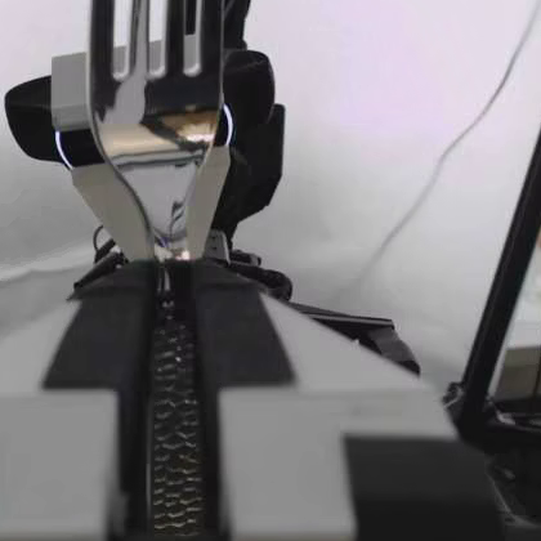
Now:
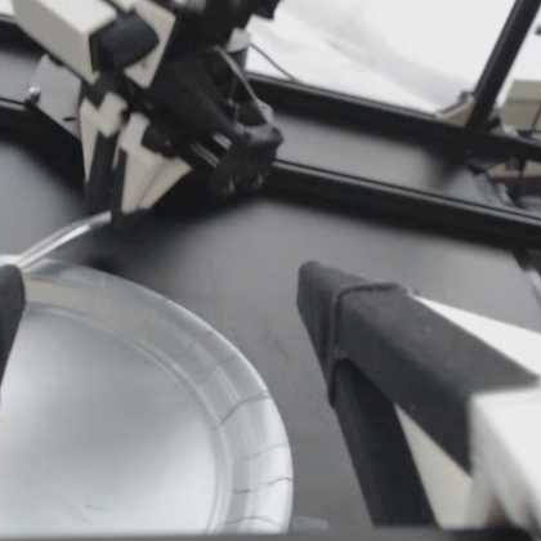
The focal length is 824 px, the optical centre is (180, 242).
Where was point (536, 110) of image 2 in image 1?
[535, 375]
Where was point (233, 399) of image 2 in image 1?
out of view
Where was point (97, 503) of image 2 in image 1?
out of view
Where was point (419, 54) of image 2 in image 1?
[404, 334]
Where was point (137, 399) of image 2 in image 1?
out of view
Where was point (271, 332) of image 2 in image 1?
out of view
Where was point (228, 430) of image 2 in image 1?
out of view
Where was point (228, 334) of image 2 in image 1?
out of view
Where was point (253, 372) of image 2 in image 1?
out of view
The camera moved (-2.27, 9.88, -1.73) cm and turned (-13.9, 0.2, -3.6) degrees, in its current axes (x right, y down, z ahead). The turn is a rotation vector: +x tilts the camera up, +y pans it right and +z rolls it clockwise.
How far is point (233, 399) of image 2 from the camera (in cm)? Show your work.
Match in image 1: out of view, so can't triangulate
Depth by eye ≈ 40.1 cm
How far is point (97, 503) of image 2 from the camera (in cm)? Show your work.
Match in image 1: out of view, so can't triangulate
Depth by eye ≈ 34.5 cm
